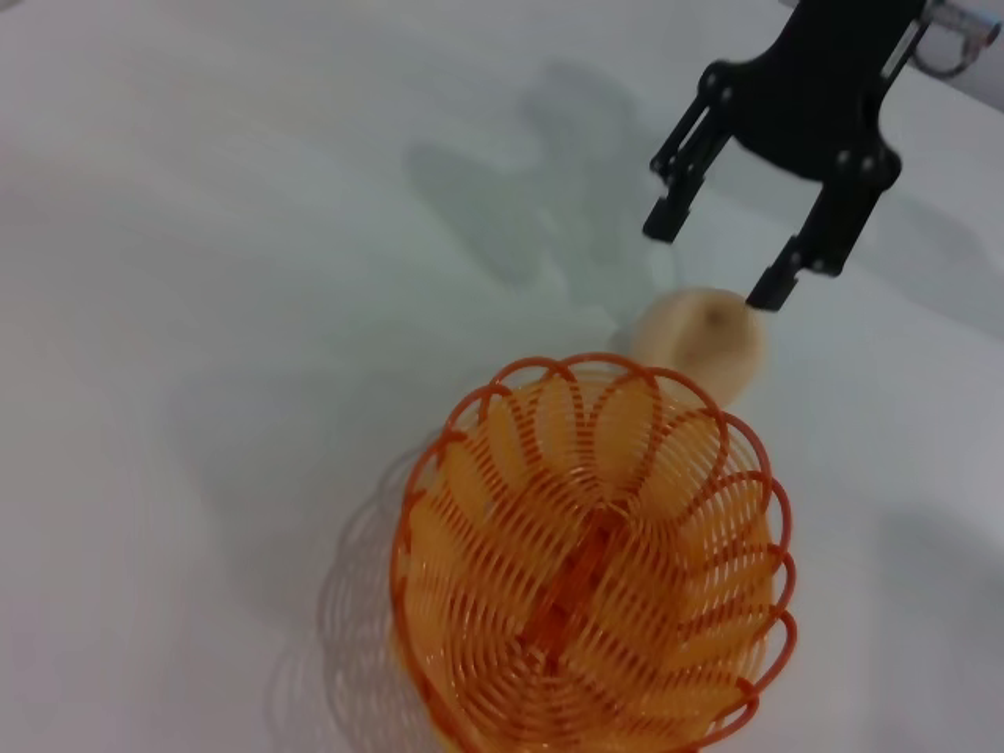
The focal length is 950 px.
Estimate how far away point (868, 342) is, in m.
0.530
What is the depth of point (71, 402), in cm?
34.9
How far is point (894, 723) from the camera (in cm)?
36.9
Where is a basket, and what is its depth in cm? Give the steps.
Pixel: (587, 560)
Edge pixels: (392, 553), (788, 553)
Apparent span = 788 − 392 = 396 px
True span ≈ 13.7 cm
Depth = focal length × true span ÷ apparent span = 950 × 13.7 ÷ 396 = 32.9 cm
